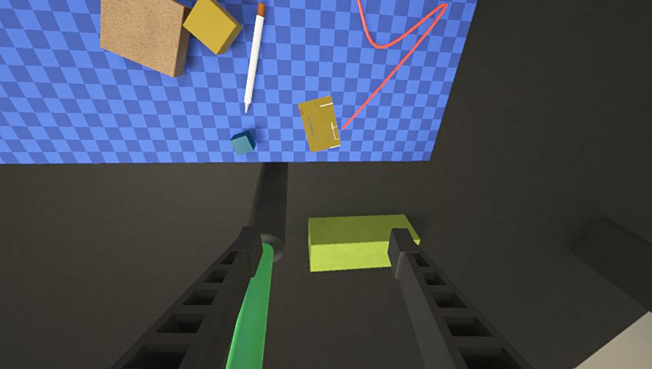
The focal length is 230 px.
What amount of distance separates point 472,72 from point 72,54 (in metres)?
1.451

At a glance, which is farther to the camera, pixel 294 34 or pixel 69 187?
pixel 69 187

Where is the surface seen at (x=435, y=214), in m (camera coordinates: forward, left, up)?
(1.672, -0.780, -0.211)

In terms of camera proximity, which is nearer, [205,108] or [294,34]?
[294,34]

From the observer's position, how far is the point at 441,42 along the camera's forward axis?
0.345m

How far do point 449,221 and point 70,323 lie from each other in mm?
2996

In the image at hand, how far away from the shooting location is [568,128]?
56.47 inches

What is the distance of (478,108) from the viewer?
129.9 cm

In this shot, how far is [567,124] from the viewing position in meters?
1.420

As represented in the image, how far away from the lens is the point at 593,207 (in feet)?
6.026

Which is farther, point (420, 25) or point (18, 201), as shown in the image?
point (18, 201)

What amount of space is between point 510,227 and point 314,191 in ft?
5.215

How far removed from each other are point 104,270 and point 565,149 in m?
3.138

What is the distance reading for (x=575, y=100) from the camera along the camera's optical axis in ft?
4.401

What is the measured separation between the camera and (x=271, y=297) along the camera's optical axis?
6.378 ft

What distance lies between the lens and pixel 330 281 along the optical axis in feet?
6.318

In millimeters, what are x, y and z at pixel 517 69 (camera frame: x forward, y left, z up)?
(1213, -991, 594)
